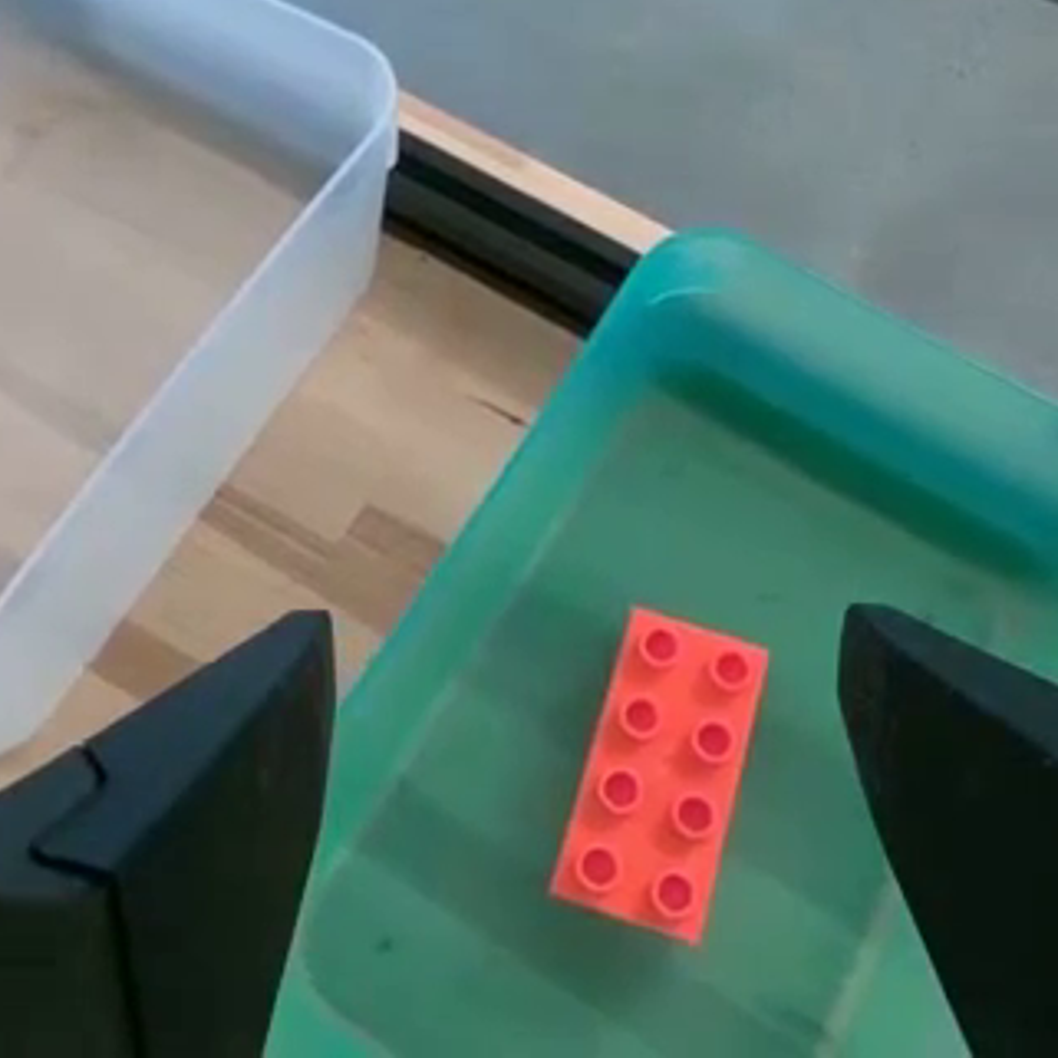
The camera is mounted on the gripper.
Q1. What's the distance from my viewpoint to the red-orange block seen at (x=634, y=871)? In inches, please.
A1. Approx. 8.7 inches

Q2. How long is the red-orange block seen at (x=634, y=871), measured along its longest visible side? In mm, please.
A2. Approx. 62 millimetres

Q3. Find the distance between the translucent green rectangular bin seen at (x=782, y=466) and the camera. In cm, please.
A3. Approx. 27.7 centimetres

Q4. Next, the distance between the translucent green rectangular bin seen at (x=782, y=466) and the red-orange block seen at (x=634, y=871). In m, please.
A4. Approx. 0.111 metres

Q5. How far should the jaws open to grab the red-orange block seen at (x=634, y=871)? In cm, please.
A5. Approx. 3.1 centimetres

